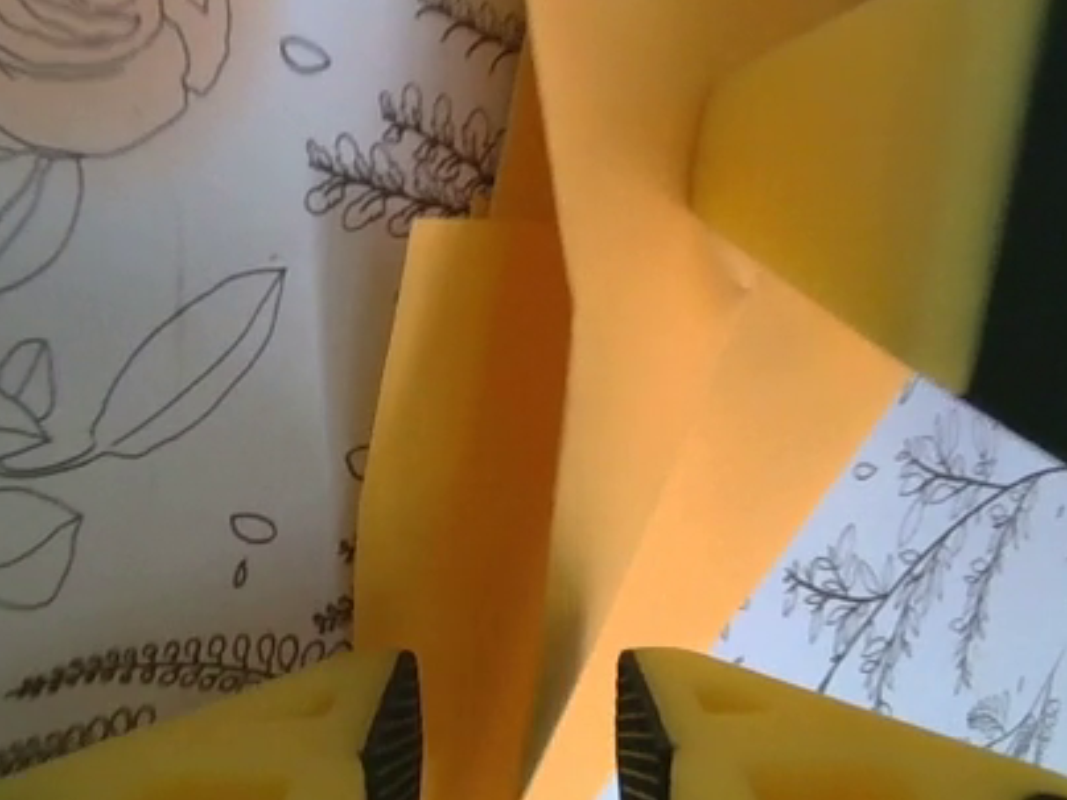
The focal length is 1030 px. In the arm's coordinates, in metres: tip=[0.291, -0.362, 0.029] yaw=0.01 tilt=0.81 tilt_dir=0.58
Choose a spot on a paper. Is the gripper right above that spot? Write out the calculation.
Paper: pixel (83, 11)
Going straight down, the gripper lands at: (491, 679)
Gap right in the picture: about -0.033 m
Gap up in the picture: about 0.058 m
Picture right, in the arm's axes = (cos(yaw), sin(yaw)) = (cos(0.01), sin(0.01)) = (1.000, 0.010)
Picture up, in the arm's axes = (-sin(yaw), cos(yaw)) = (-0.010, 1.000)
Move = gap right * picture right + gap up * picture up = -0.033 * (1.000, 0.010) + 0.058 * (-0.010, 1.000) = (-0.034, 0.058) m
Target = tip + move = (0.291, -0.362) + (-0.034, 0.058) = (0.257, -0.304) m
Distance to move = sqrt((-0.034)^2 + 0.058^2) = 0.067 m
Lined up (within 0.02 m)? 0.067 >= 0.02, so no
